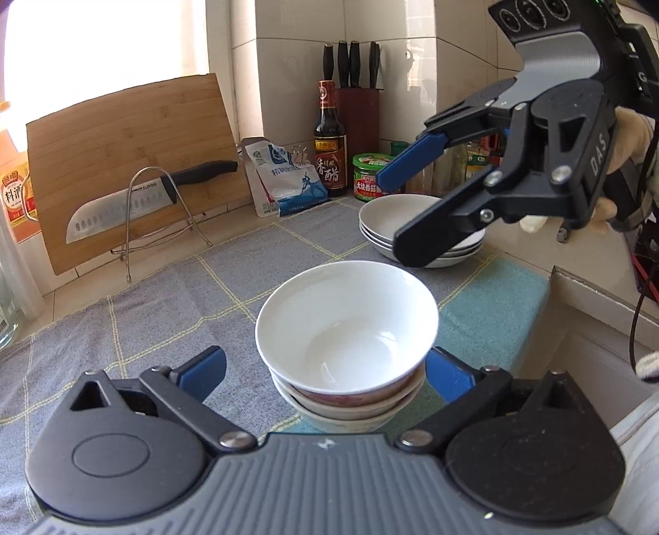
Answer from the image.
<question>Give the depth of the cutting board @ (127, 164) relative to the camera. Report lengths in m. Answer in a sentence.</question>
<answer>The camera is 0.375 m from the cutting board @ (127, 164).</answer>
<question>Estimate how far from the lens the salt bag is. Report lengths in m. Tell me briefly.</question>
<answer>Roughly 0.551 m from the viewpoint.</answer>
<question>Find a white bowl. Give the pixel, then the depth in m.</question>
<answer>(346, 329), 0.221 m</answer>
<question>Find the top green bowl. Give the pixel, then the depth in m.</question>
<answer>The camera can't see the top green bowl from here.</answer>
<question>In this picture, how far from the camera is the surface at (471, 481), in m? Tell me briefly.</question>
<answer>Depth: 0.043 m.</answer>
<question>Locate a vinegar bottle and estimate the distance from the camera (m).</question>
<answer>(329, 144), 0.570 m</answer>
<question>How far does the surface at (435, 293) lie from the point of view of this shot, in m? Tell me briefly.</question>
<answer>Close to 0.343 m.</answer>
